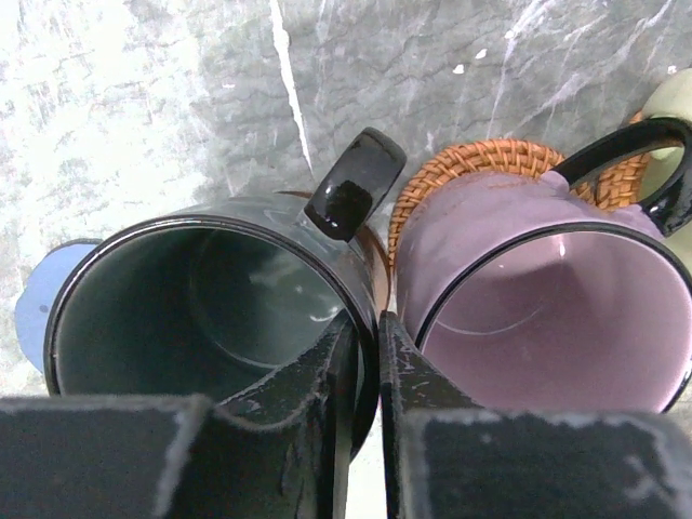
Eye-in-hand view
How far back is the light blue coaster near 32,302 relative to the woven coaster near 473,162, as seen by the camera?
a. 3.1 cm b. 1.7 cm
a
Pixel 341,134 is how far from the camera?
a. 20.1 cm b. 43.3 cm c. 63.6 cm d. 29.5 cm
a
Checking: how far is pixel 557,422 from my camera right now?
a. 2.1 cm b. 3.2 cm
b
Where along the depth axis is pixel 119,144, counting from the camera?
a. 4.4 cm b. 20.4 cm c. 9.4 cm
b
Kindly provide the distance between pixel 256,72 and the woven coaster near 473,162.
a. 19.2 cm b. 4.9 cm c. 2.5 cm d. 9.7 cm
d
